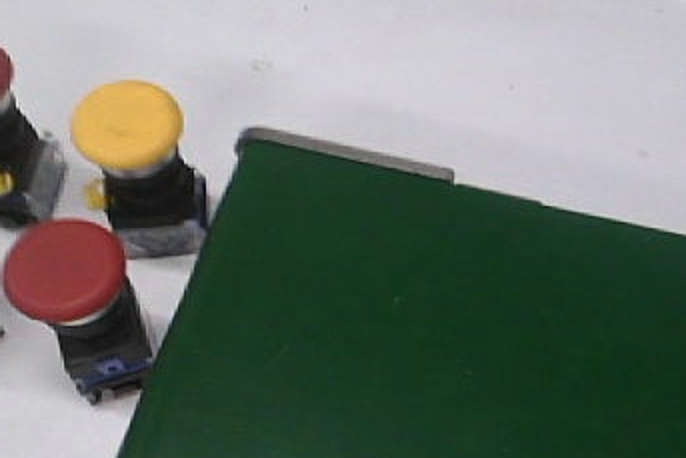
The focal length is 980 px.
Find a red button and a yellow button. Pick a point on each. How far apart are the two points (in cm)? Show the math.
Red button: pixel (63, 273), depth ~ 31.7 cm
Yellow button: pixel (125, 127), depth ~ 34.4 cm
Offset in the image plane ~ 5.4 cm
Depth offset = 34.4 - 31.7 = 2.7 cm
Total distance = sqrt(offset in the image plane**2 + depth offset**2) = sqrt(5.4**2 + 2.7**2) = 6.0 cm
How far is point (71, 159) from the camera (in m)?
0.423
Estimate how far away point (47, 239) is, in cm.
32.2
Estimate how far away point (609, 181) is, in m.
0.440
